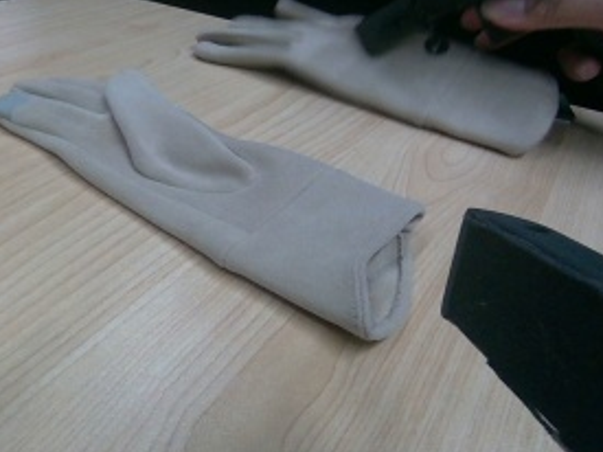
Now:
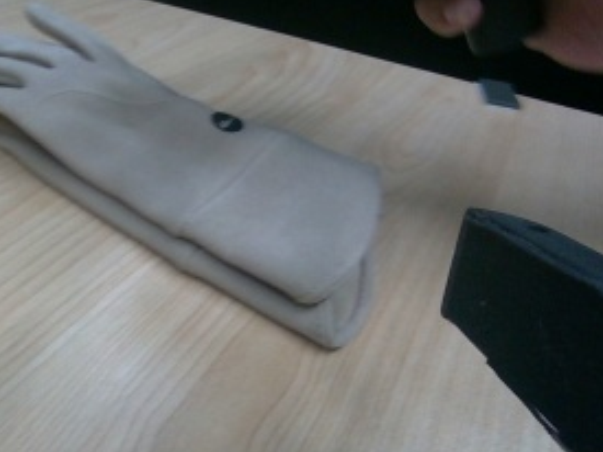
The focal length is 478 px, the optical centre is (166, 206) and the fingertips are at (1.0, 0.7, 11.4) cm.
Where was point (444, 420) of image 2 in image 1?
[483, 429]
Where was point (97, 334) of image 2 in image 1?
[137, 328]
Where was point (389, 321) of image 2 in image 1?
[428, 329]
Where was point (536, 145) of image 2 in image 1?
[589, 158]
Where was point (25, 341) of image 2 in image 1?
[67, 333]
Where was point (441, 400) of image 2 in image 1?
[481, 409]
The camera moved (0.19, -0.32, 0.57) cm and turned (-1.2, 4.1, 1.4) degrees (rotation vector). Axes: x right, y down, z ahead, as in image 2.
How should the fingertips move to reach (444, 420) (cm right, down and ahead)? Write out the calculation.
Same point in image 1: (483, 429)
Lens distortion: small
Corrected for the turn = (483, 429) rotated by (1.2, -4.1, -1.4) degrees = (438, 401)
Disparity in y = 401 − 420 = -19 px
Pixels from centre = 401 − 206 = 195 px
Depth = (focal length × move down − pixels from centre × move ahead) / disparity = (478 × (-0.32) − 195 × 0.57) / (-19) = (-152.96 − 111.15) / (-19) = -264.11 / (-19) = 13.9 cm
Right of the camera = (x − centre x) × depth / focal length = (444 − 166) × 13.9 / 478 = 8.1 cm
Down from the camera = (y − centre y) × depth / focal length = (420 − 206) × 13.9 / 478 = 6.2 cm
From the fingertips = (right, down, depth) − fingertips = (8.1, 6.2, 13.9) − (1.0, 0.7, 11.4) = (7.1, 5.5, 2.5) cm
Between the fingers? no
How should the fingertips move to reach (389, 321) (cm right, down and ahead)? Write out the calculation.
Same point in image 1: (428, 329)
Lens distortion: small
Corrected for the turn = (428, 329) rotated by (1.2, -4.1, -1.4) degrees = (387, 308)
Disparity in y = 308 − 321 = -13 px
Pixels from centre = 308 − 206 = 102 px
Depth = (focal length × move down − pixels from centre × move ahead) / disparity = (478 × (-0.32) − 102 × 0.57) / (-13) = (-152.96 − 58.14) / (-13) = -211.1 / (-13) = 16.2 cm
Right of the camera = (x − centre x) × depth / focal length = (389 − 166) × 16.2 / 478 = 7.6 cm
Down from the camera = (y − centre y) × depth / focal length = (321 − 206) × 16.2 / 478 = 3.9 cm
From the fingertips = (right, down, depth) − fingertips = (7.6, 3.9, 16.2) − (1.0, 0.7, 11.4) = (6.6, 3.2, 4.8) cm
Between the fingers? no
